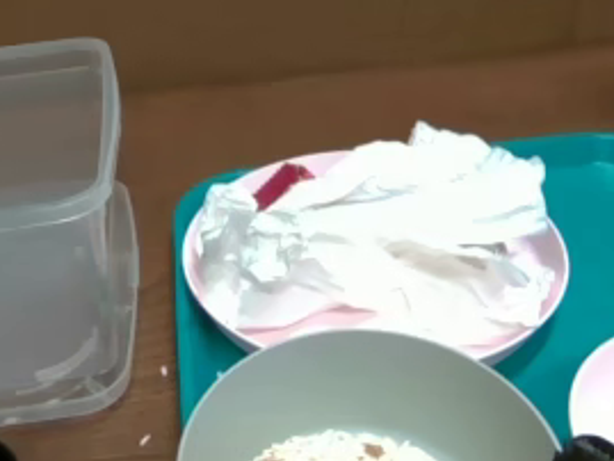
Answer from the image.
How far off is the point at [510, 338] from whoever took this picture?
13.3 in
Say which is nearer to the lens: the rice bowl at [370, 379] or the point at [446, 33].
the rice bowl at [370, 379]
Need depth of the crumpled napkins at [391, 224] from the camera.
14.7 in
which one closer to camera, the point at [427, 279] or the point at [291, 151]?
the point at [427, 279]
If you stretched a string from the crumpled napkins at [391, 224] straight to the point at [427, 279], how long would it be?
1.3 in
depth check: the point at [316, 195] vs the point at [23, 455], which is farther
the point at [316, 195]
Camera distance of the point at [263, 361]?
10.8 in
